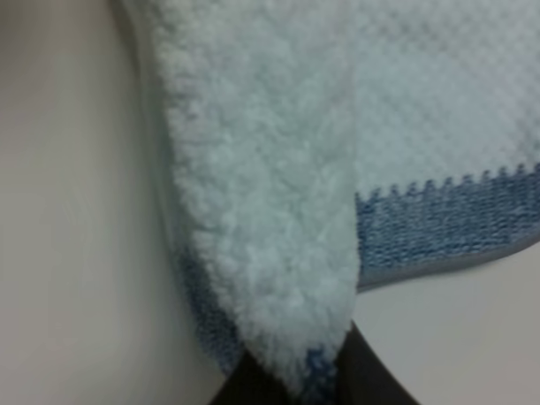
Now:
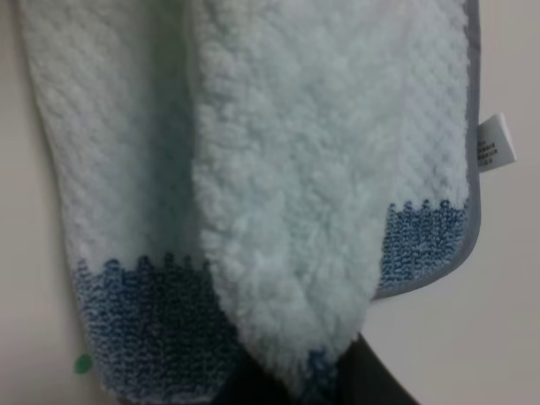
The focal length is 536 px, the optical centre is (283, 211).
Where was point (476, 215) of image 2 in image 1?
out of view
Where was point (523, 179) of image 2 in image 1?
out of view
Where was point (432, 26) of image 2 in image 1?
out of view
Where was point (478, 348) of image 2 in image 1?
out of view
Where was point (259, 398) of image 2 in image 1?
on the gripper
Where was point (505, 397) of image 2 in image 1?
out of view
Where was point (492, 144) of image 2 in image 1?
out of view
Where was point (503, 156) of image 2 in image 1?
out of view
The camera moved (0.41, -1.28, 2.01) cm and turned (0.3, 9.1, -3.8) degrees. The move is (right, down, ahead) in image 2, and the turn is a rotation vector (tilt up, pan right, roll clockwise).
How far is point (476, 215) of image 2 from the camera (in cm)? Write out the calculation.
In image 1: out of view, so can't triangulate
Depth: about 22.7 cm
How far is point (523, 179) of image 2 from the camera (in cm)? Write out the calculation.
In image 1: out of view, so can't triangulate
Depth: about 26.2 cm
